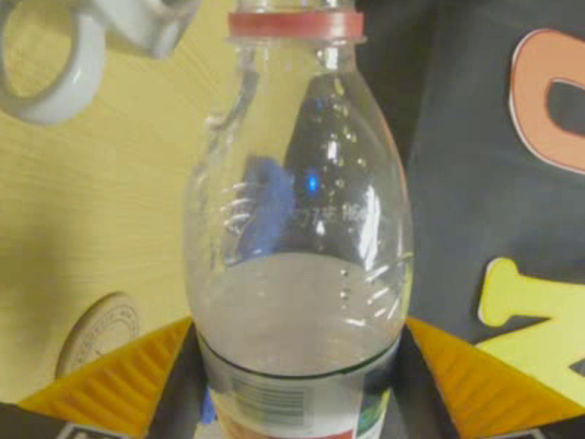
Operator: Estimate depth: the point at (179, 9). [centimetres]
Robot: approx. 12.6 cm
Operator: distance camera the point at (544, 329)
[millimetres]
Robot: approx. 615 mm
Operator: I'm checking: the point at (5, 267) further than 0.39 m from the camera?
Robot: no
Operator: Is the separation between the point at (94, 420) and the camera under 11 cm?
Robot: yes
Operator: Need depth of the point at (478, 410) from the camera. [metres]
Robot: approx. 0.090 m
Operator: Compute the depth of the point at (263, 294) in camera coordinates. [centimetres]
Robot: approx. 9.8 cm
